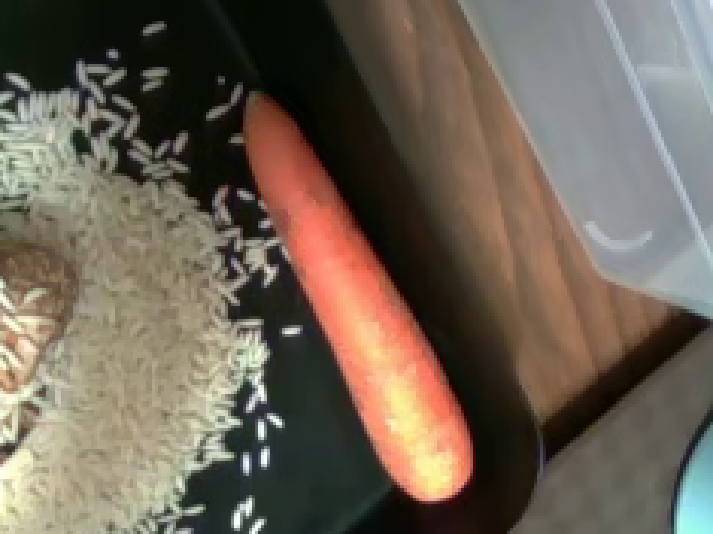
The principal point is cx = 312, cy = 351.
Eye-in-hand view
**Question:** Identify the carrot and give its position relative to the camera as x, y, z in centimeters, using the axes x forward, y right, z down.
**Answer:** (28.7, 2.2, 0.5)

